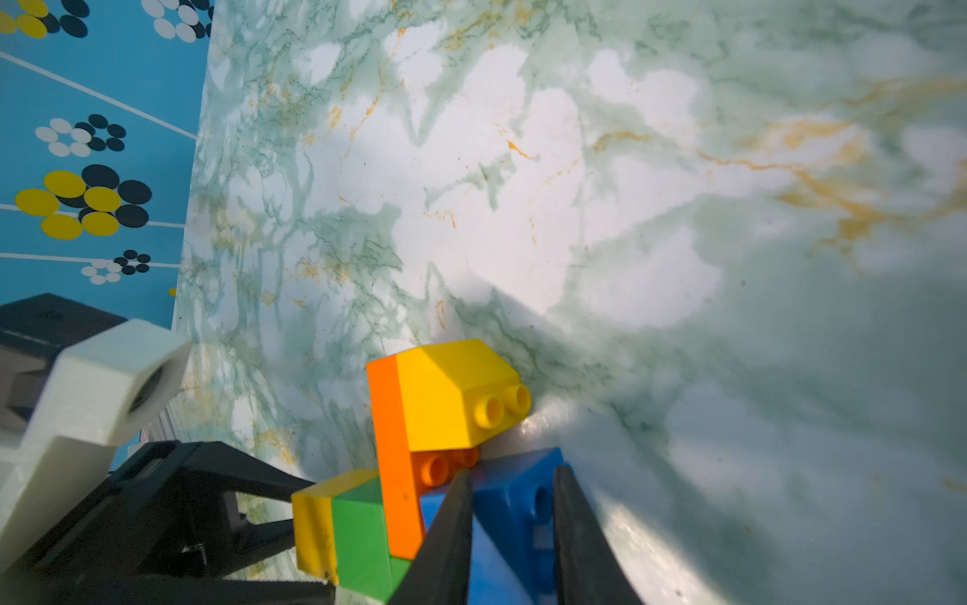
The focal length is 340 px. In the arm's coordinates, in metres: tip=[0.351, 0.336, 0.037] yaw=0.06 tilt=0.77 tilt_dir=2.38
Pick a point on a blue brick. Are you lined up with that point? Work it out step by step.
Blue brick: pixel (514, 502)
Where the gripper would land if it went straight down: (504, 488)
Gap right in the picture ~ 0.006 m
Gap up in the picture ~ 0.000 m
Picture right, in the arm's axes = (cos(yaw), sin(yaw)) = (cos(0.06), sin(0.06)) = (0.998, 0.060)
Picture up, in the arm's axes = (-sin(yaw), cos(yaw)) = (-0.060, 0.998)
Move = gap right * picture right + gap up * picture up = 0.006 * (0.998, 0.060) + 0.000 * (-0.060, 0.998) = (0.006, 0.000) m
New position = tip + move = (0.351, 0.336) + (0.006, 0.000) = (0.357, 0.336) m
Distance to move = sqrt(0.006**2 + 0.000**2) = 0.006 m
Lined up (within 0.02 m)? 0.006 < 0.02, so yes
